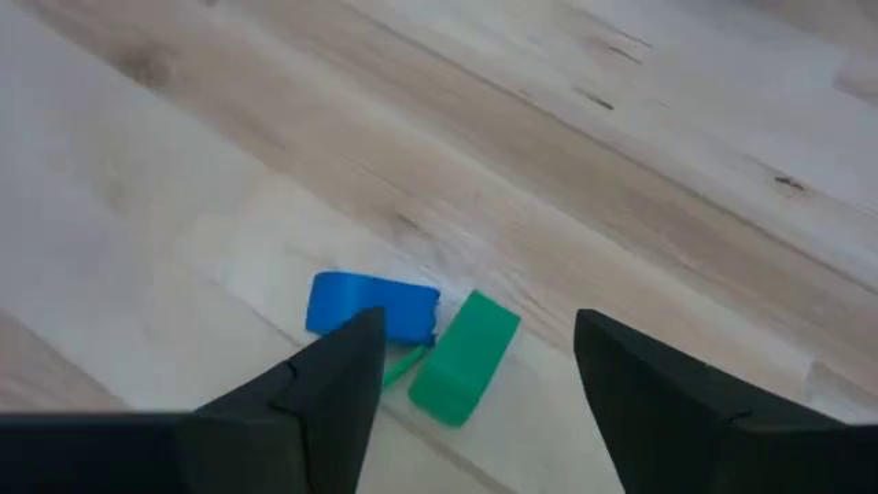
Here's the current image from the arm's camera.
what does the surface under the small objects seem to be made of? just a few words light-coloured wood
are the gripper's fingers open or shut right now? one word open
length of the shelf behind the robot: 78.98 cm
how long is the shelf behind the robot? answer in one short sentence the shelf behind the robot is 78.98 cm long.
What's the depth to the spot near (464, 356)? approx. 0.123m
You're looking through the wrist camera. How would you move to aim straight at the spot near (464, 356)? 0.004m to the left, 0.015m down
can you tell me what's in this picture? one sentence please a small blue object and a green block-like object lie close together on a pale wooden surface, with two black gripper fingers at the bottom of the view.
